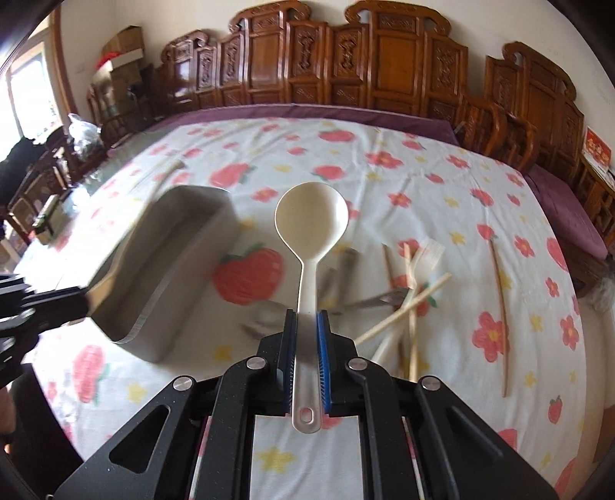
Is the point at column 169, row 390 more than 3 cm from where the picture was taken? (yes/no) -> yes
